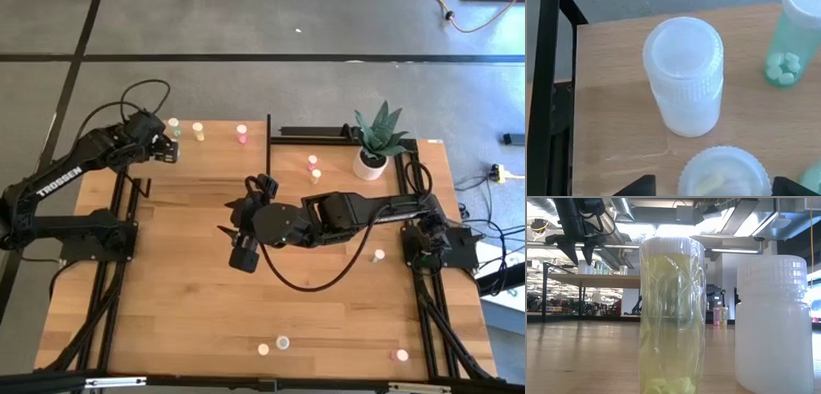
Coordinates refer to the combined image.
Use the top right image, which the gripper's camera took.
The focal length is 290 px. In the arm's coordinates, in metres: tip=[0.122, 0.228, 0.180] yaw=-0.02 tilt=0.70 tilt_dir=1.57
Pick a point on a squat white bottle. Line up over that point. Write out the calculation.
Squat white bottle: pixel (684, 72)
Where the gripper would land: (715, 191)
Gap right in the picture ~ -0.011 m
Gap up in the picture ~ 0.042 m
Picture right, in the arm's axes = (cos(yaw), sin(yaw)) = (cos(-0.02), sin(-0.02)) = (1.000, -0.020)
Picture up, in the arm's axes = (-sin(yaw), cos(yaw)) = (0.020, 1.000)
Move = gap right * picture right + gap up * picture up = -0.011 * (1.000, -0.020) + 0.042 * (0.020, 1.000) = (-0.010, 0.042) m
Target = tip + move = (0.122, 0.228) + (-0.010, 0.042) = (0.112, 0.270) m
Distance to move = sqrt((-0.010)**2 + 0.042**2) = 0.043 m
Lined up before the move (within 0.02 m)? 0.043 >= 0.02, so no
